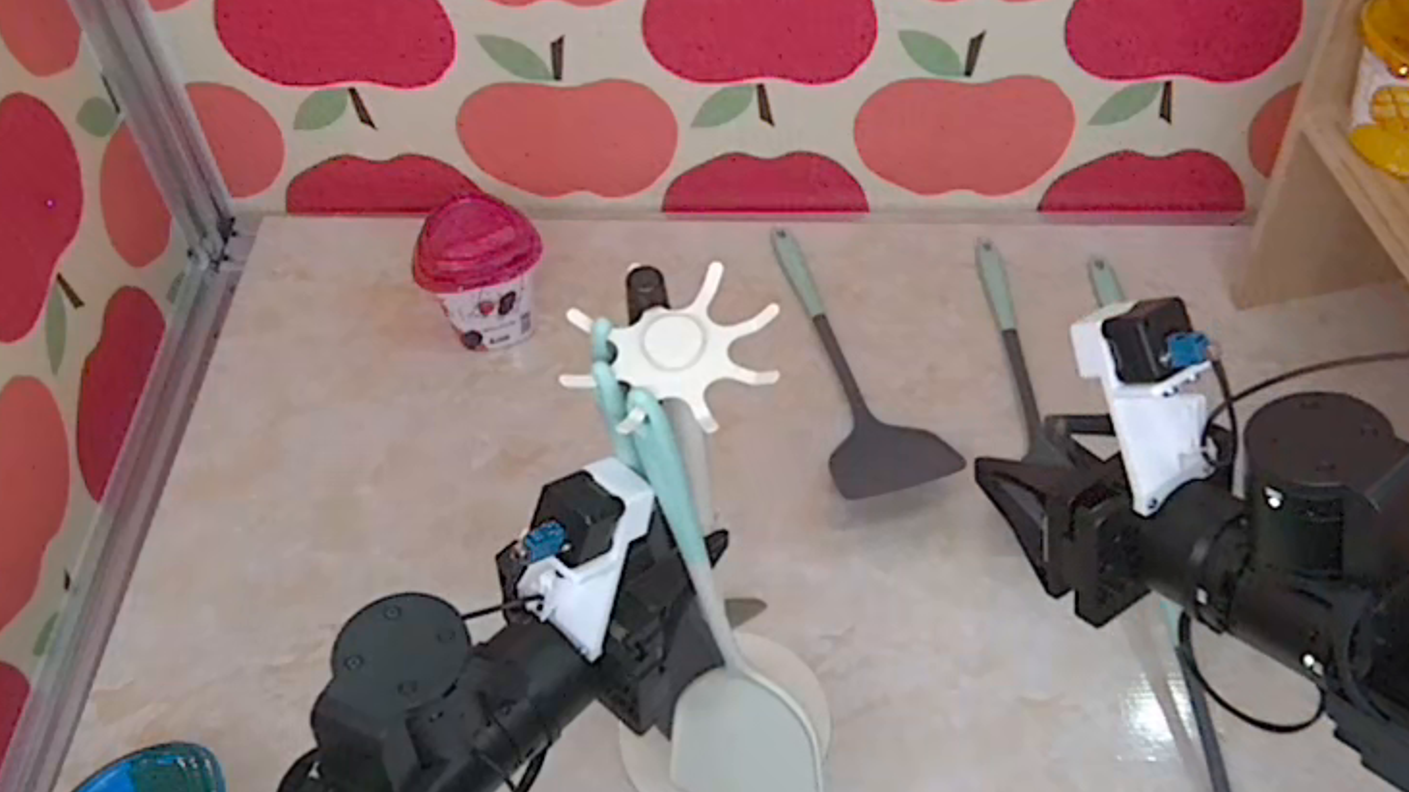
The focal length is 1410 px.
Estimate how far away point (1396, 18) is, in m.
0.91
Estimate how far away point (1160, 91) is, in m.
1.19
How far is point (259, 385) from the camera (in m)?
1.13
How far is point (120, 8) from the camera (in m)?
1.08
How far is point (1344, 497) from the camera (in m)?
0.53
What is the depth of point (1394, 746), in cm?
54.0
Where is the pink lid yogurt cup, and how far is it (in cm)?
(473, 255), 107.2 cm
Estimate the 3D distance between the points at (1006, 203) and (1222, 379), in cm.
68.9
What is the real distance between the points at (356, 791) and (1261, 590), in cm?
39.6
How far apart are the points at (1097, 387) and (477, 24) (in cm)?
68.6
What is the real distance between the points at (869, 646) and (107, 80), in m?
0.74
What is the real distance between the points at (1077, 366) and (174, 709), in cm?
66.9
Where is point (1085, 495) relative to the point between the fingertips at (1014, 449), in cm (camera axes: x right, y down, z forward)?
2.0, 1.5, -8.6
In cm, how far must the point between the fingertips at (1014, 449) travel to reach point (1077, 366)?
10.3
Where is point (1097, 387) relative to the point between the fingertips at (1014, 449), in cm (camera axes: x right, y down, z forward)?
2.3, -3.5, -9.8
